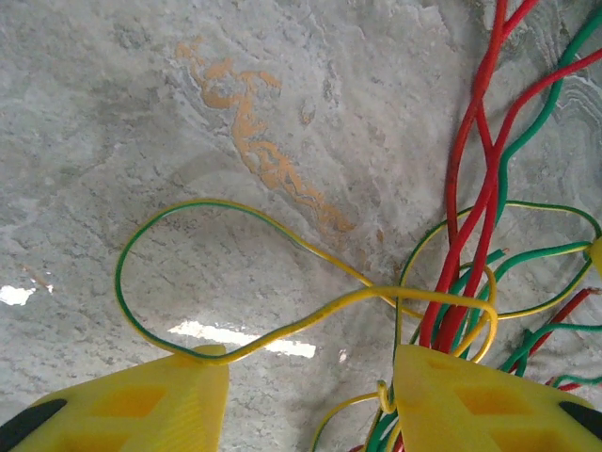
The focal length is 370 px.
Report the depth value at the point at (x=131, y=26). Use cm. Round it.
9 centimeters.
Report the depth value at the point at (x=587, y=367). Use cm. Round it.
18 centimeters.
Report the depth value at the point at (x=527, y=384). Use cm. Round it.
7 centimeters.
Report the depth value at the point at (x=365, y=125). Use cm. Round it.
11 centimeters.
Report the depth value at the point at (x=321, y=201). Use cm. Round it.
11 centimeters.
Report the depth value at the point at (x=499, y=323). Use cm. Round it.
15 centimeters.
